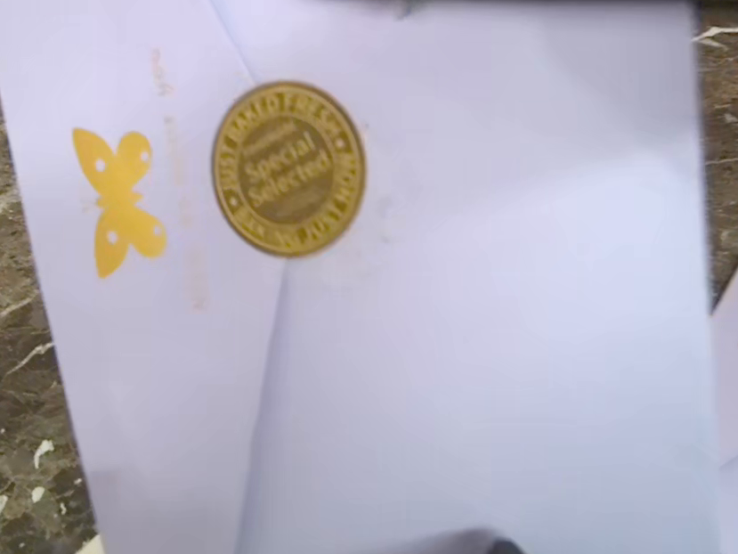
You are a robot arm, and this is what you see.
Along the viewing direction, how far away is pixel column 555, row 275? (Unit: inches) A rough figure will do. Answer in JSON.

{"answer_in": 3}

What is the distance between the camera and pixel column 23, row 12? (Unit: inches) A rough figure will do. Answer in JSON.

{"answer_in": 4}

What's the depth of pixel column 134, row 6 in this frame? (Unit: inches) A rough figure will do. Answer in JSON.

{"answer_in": 4}

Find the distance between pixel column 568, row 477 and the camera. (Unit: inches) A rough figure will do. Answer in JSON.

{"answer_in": 4}

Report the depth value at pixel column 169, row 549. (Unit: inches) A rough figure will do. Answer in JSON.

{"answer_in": 4}

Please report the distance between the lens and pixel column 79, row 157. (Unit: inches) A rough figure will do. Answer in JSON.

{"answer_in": 4}

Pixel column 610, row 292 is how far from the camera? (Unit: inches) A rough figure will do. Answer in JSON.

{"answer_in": 3}

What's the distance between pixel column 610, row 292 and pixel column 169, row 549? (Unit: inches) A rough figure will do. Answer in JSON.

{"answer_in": 3}

